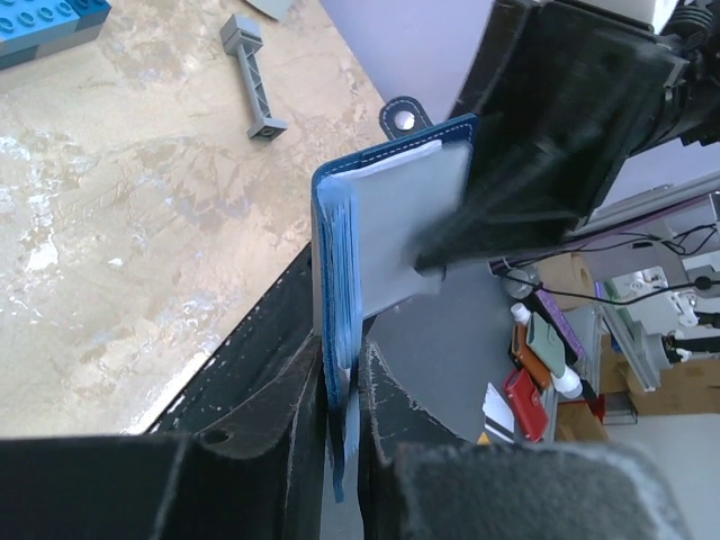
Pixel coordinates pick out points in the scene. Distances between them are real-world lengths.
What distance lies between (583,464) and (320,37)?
0.71m

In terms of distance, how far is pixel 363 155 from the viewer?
0.507 ft

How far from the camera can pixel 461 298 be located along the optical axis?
0.71m

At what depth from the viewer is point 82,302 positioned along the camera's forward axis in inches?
12.48

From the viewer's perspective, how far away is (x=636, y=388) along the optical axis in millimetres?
2486

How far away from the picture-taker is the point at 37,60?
1.119 ft

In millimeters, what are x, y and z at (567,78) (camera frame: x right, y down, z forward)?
(85, -83, 184)

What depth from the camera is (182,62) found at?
444 millimetres

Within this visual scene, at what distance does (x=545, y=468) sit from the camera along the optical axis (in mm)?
32

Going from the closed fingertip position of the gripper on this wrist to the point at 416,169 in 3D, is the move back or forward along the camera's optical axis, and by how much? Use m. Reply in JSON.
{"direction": "forward", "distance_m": 0.022}

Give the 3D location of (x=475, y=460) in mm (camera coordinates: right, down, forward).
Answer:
(8, 14, 33)

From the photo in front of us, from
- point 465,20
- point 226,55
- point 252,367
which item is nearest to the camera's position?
point 252,367

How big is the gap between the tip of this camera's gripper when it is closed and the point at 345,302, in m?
0.03

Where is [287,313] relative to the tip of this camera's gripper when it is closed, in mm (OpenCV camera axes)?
(-73, 16, 300)

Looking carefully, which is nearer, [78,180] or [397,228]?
[397,228]

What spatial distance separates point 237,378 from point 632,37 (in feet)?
1.18

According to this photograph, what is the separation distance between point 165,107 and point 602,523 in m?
0.47

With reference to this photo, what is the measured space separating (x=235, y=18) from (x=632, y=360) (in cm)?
142.0

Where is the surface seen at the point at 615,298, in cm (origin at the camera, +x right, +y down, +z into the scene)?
(75.7, 7.6, 132.4)

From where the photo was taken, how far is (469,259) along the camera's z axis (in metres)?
0.21

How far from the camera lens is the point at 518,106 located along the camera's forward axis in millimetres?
212

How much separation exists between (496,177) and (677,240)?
27.35 inches

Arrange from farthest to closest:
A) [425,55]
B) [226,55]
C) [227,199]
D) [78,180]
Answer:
[425,55] > [226,55] > [227,199] > [78,180]

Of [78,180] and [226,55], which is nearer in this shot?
[78,180]

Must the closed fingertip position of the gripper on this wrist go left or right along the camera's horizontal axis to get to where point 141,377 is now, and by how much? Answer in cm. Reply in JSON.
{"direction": "left", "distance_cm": 16.4}

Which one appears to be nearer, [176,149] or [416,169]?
[416,169]

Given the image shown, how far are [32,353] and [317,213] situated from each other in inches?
10.37
